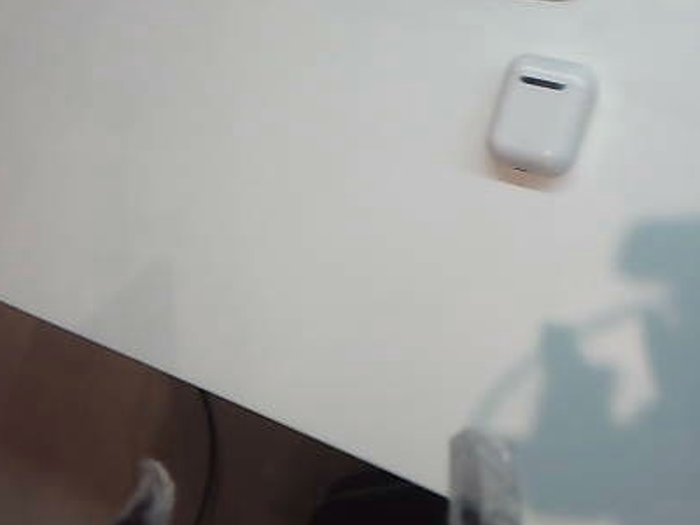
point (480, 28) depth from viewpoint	15.9in
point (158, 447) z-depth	53.0in
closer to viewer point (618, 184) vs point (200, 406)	point (618, 184)
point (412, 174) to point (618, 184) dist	4.1in
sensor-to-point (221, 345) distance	17.5in
